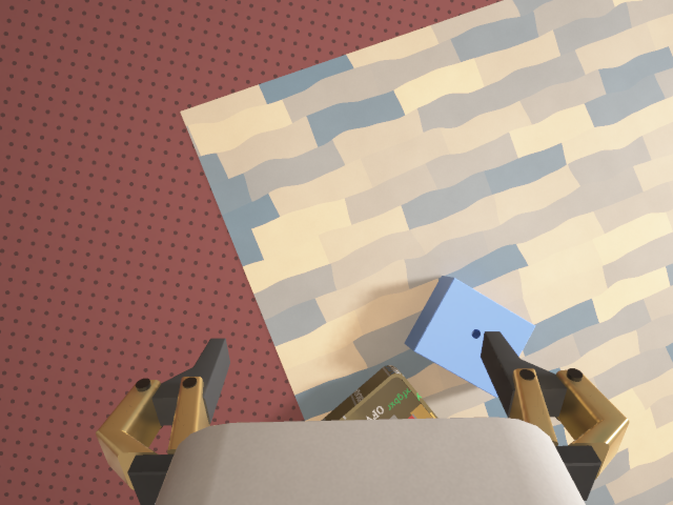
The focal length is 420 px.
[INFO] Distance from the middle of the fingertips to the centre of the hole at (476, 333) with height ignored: 9.7 cm
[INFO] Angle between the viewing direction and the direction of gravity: 7 deg
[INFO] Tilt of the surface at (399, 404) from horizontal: 0 deg
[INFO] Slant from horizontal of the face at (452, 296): 1 deg
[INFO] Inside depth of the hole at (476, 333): 1.0 cm
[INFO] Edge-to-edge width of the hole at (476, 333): 0.6 cm
